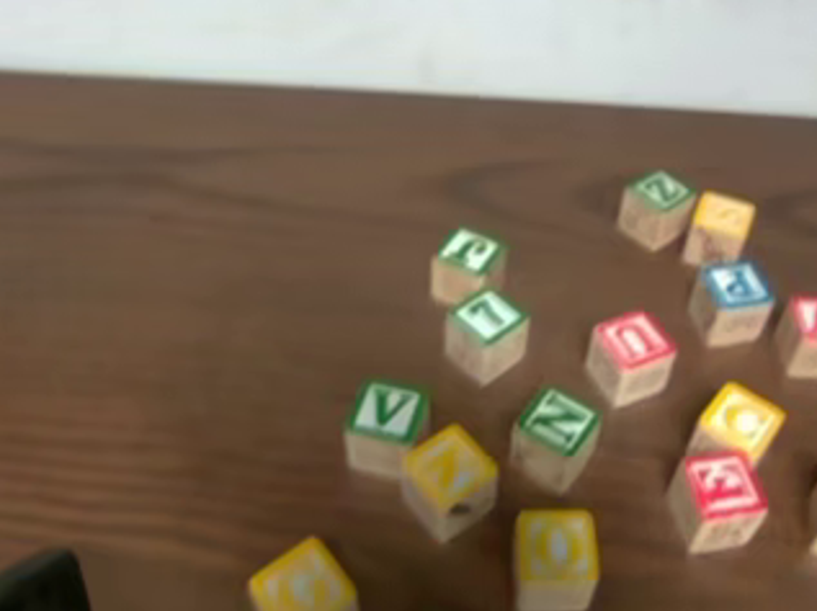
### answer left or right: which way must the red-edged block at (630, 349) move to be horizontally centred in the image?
left

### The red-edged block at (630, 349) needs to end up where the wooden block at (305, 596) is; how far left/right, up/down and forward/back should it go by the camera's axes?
left: 13.4 cm, down: 8.6 cm, back: 8.8 cm

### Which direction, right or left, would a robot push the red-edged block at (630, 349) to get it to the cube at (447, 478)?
left

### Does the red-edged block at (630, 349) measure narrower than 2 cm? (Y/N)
N

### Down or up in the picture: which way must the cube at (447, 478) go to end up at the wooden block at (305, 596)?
down

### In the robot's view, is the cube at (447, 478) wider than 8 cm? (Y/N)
N

